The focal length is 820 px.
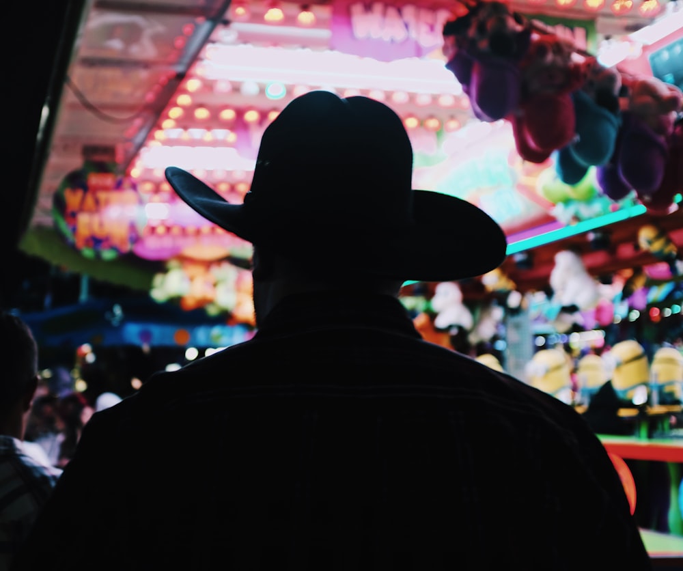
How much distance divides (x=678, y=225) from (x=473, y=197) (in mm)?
1484

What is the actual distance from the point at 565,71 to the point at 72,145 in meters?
6.07

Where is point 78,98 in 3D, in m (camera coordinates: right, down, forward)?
(-2.10, -1.50, 6.55)

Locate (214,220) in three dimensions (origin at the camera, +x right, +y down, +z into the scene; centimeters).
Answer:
(-20, -10, 130)

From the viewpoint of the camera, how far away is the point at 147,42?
5.50m

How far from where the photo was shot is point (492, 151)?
5949mm

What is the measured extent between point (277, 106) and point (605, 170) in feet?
12.3

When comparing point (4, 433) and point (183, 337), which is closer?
point (4, 433)

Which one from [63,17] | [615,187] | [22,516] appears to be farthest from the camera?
[615,187]

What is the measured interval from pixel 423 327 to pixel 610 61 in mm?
4506

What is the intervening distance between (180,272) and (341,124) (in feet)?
33.6

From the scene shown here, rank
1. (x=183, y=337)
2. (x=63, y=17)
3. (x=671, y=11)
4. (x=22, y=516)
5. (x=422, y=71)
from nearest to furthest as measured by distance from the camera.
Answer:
(x=22, y=516)
(x=63, y=17)
(x=671, y=11)
(x=422, y=71)
(x=183, y=337)

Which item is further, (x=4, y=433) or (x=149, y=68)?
(x=149, y=68)

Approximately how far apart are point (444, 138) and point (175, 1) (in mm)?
3340

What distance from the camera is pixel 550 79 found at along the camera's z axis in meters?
3.72

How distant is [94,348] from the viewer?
16828mm

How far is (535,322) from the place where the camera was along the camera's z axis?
14.2 m

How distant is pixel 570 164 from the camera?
4117 millimetres

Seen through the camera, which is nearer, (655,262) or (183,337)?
(655,262)

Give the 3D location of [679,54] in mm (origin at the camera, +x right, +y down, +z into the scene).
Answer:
(1767, -1206, 4289)

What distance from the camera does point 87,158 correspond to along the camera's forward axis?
838cm

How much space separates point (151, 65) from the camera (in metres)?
5.88

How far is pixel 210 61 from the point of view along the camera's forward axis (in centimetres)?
625
